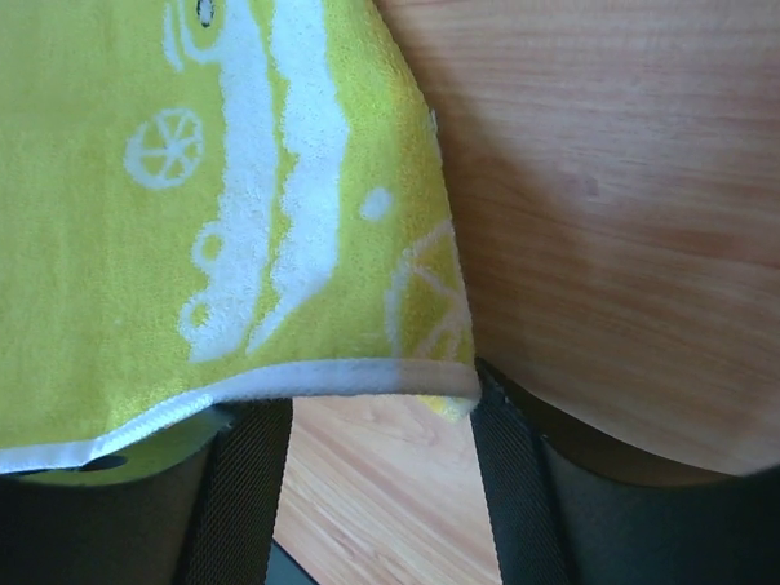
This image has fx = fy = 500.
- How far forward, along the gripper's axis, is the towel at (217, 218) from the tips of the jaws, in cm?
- Approx. 3.6 centimeters
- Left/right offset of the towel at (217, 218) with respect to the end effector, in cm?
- 4.9 centimeters to the left
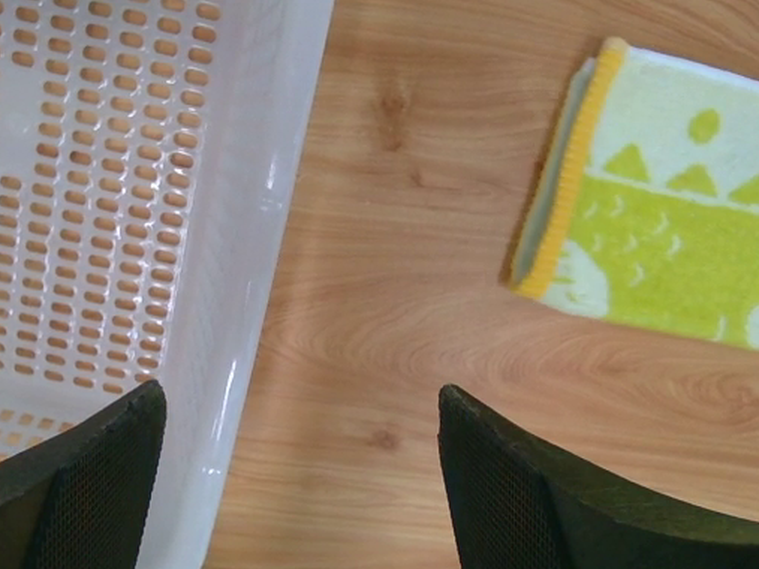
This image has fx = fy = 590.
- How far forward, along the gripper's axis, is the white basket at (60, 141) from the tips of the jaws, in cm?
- Approx. 15.7 centimeters
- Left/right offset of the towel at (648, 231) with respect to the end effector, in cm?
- 17.0 centimeters to the right
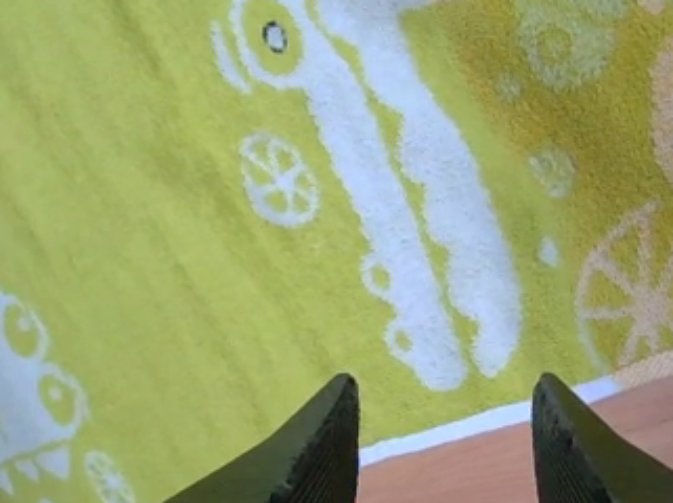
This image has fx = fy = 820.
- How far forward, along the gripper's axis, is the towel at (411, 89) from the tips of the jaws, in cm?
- Approx. 10.9 centimeters
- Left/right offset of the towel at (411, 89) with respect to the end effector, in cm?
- 1.0 centimeters to the left
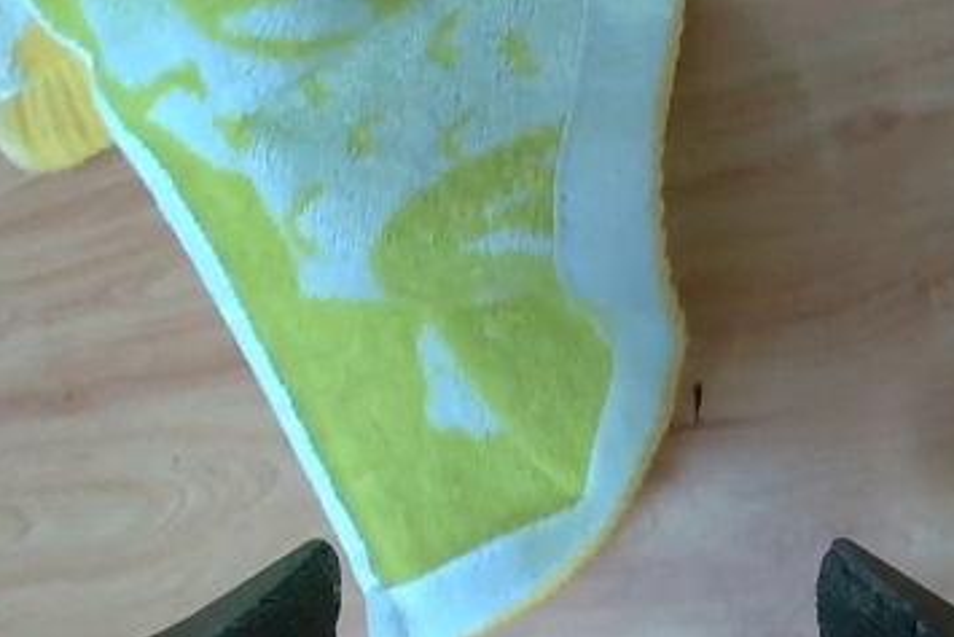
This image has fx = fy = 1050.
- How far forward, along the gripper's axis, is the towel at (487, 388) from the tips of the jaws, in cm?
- Approx. 5.1 centimeters
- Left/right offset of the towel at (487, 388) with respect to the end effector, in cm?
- 1.8 centimeters to the left
